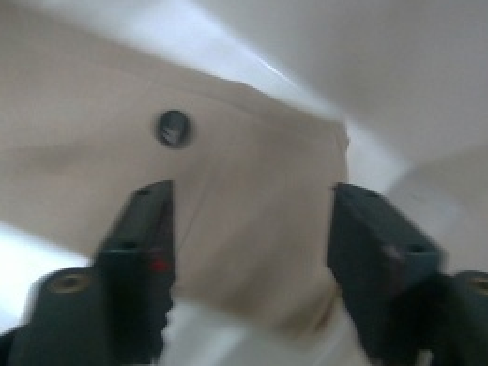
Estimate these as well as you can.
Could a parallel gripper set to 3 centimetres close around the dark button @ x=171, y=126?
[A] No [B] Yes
B
